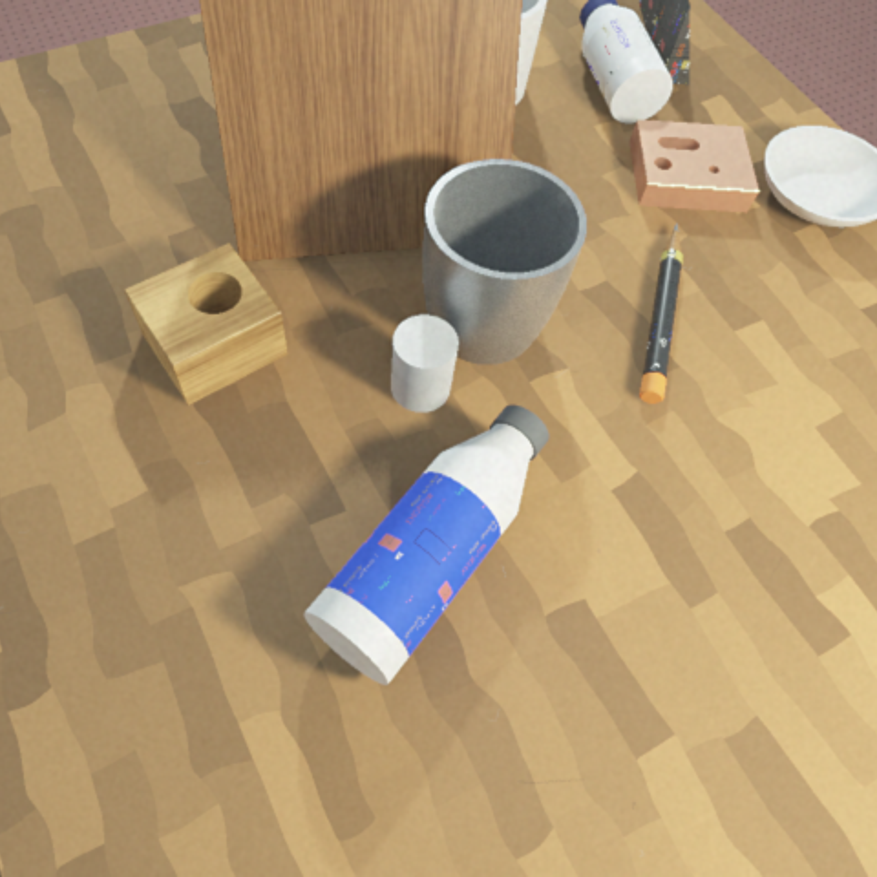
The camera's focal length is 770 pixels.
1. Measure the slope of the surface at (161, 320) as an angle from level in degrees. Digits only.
0
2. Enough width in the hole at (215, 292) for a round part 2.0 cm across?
yep
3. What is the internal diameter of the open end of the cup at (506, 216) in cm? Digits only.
7.8
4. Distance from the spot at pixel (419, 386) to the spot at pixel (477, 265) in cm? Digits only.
10.9
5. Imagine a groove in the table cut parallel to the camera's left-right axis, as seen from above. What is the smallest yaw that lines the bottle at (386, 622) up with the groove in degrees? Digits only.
54
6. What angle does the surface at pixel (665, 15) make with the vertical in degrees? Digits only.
0
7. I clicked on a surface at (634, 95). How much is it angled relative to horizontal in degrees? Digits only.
90
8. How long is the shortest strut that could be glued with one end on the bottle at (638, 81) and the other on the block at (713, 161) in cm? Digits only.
1.9
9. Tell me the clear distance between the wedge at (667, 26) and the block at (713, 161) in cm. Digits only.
7.0
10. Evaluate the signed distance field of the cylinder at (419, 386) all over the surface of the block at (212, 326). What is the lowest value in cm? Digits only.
6.6
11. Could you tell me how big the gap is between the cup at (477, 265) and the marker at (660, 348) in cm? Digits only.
6.5
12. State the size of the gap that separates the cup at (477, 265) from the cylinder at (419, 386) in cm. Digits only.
0.6
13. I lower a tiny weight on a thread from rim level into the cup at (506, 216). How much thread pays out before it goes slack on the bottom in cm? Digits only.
8.4
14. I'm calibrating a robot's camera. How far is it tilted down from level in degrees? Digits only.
61
